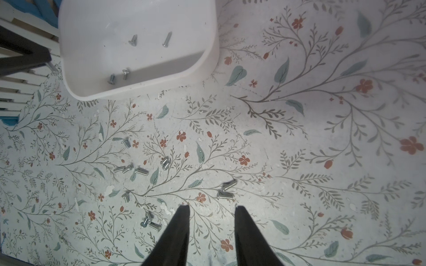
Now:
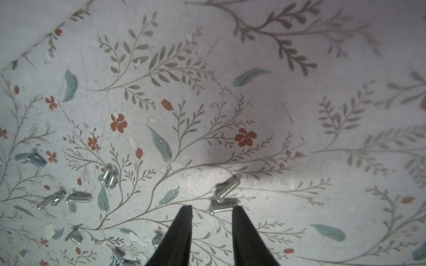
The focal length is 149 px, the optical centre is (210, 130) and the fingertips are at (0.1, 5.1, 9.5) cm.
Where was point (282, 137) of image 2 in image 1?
[261, 165]
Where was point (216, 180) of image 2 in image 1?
[224, 180]
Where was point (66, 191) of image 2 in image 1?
[134, 166]
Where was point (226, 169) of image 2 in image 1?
[231, 175]
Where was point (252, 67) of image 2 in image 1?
[253, 128]
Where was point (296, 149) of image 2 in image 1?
[268, 172]
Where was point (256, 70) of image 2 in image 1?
[254, 130]
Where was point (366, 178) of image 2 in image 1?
[300, 197]
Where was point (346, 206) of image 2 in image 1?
[290, 211]
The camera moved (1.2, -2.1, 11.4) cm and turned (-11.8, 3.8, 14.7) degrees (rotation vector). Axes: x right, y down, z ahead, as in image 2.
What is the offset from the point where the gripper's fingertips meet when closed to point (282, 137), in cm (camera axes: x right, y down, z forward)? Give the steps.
In image 1: (261, 165)
Lens distortion: small
Without the rotation = (261, 165) rotated by (11.8, -3.8, -14.7) degrees = (253, 121)
Parallax in x = 253 - 282 = -29 px
Pixels from centre = 253 - 210 = 43 px
Depth = (focal length * move right - pixels from centre * move ahead) / parallax = (149 * 1.2 - 43 * 11.4) / (-29) = (178.8 - 490.2) / (-29) = -311.4 / (-29) = 10.7 cm
Right of the camera = (x - centre x) * depth / focal length = (282 - 210) * 10.7 / 149 = 5.2 cm
Down from the camera = (y - centre y) * depth / focal length = (137 - 130) * 10.7 / 149 = 0.5 cm
Offset = (right, down, depth) - fingertips = (5.2, 0.5, 10.7) - (0.1, 5.1, 9.5) = (5.1, -4.6, 1.2) cm
Between the fingers? no
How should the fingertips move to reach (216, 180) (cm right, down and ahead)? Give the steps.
In image 1: (224, 180)
Lens distortion: small
Without the rotation = (224, 180) rotated by (11.8, -3.8, -14.7) degrees = (222, 144)
Parallax in y = 144 - 180 = -36 px
Pixels from centre = 144 - 130 = 14 px
Depth = (focal length * move down - pixels from centre * move ahead) / parallax = (149 * (-2.1) - 14 * 11.4) / (-36) = (-312.9 - 159.6) / (-36) = -472.5 / (-36) = 13.1 cm
Right of the camera ~ 0.5 cm
Down from the camera ~ 4.1 cm
Offset = (right, down, depth) - fingertips = (0.5, 4.1, 13.1) - (0.1, 5.1, 9.5) = (0.4, -1.0, 3.6) cm
Between the fingers? no
